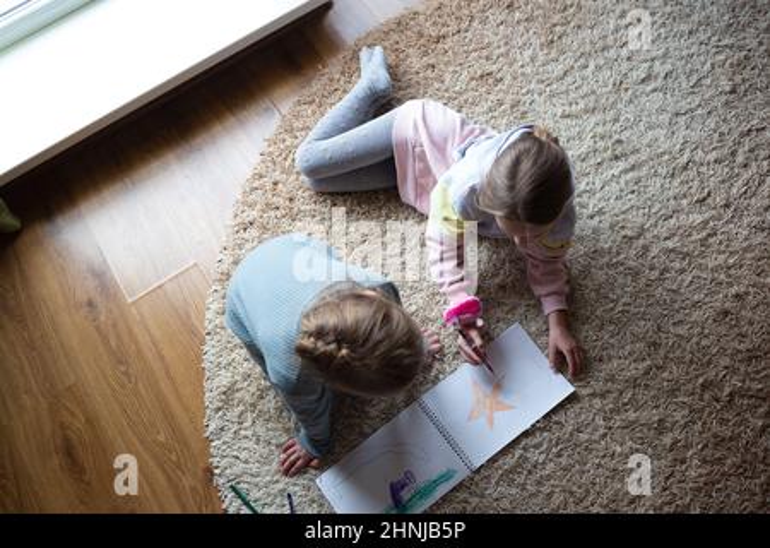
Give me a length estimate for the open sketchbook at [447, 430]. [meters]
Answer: approximately 0.440 meters
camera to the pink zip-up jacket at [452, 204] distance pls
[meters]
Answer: approximately 1.717 meters
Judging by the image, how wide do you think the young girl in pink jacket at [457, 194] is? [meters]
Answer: approximately 0.260 meters
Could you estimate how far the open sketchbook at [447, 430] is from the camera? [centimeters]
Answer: approximately 175.3 centimeters
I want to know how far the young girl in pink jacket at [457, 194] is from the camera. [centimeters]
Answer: approximately 168.4 centimeters
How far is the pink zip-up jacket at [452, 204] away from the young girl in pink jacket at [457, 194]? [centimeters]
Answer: approximately 3.7 centimeters
